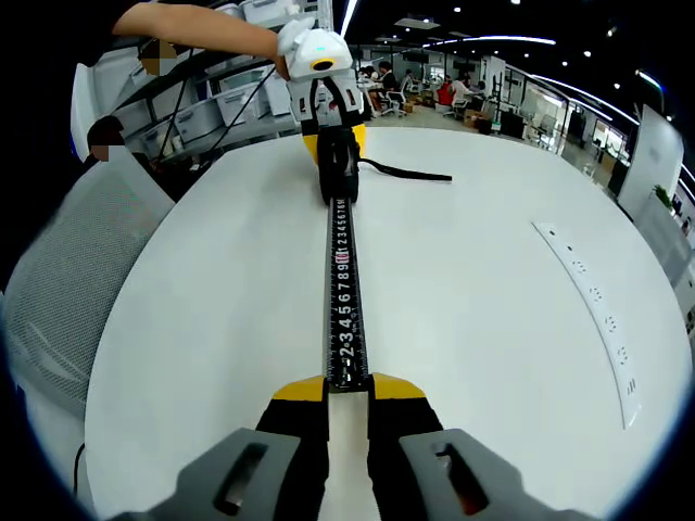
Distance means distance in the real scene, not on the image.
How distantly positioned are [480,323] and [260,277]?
19.0 centimetres

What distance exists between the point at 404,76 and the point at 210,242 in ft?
17.433

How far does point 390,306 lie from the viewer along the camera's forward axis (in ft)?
0.557

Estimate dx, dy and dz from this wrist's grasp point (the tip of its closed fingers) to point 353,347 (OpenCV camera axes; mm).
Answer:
(-3, -15, 5)

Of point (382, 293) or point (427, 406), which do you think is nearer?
point (427, 406)

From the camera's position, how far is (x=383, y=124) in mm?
3136

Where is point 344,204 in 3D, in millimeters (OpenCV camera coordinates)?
(-7, -69, 240)

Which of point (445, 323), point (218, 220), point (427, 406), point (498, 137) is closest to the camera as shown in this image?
point (427, 406)

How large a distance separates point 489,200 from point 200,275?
37.0 centimetres

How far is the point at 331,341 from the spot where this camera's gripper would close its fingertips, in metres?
0.026

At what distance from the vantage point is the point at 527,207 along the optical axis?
0.848 ft

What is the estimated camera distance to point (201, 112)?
896 millimetres

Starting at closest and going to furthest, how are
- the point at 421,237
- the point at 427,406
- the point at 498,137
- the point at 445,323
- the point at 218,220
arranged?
the point at 427,406 < the point at 445,323 < the point at 421,237 < the point at 218,220 < the point at 498,137

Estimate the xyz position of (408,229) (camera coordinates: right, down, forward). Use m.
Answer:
(0.059, -0.040, 0.229)

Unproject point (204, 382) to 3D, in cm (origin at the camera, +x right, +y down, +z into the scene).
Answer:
(-10.9, 8.5, 13.0)

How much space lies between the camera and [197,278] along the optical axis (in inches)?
7.88

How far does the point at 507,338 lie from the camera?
0.141m

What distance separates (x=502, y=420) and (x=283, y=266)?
0.709 ft

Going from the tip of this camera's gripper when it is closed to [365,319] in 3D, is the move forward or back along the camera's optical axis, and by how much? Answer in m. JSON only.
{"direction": "forward", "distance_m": 0.038}

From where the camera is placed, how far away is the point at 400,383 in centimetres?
8.9

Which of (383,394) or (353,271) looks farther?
(353,271)

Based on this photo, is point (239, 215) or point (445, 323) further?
point (239, 215)

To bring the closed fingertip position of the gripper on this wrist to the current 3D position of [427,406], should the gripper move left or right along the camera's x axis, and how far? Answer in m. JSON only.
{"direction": "right", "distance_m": 0.024}

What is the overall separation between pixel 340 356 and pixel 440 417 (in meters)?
0.075

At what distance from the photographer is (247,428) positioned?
0.110 metres

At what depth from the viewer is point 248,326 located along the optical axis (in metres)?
0.163

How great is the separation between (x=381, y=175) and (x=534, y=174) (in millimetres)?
371
